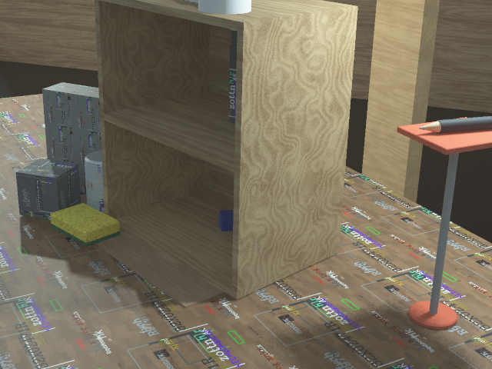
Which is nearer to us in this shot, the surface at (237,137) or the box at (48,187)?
The surface at (237,137)
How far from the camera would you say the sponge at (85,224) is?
1.32 meters
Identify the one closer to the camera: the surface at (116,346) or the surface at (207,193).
The surface at (116,346)
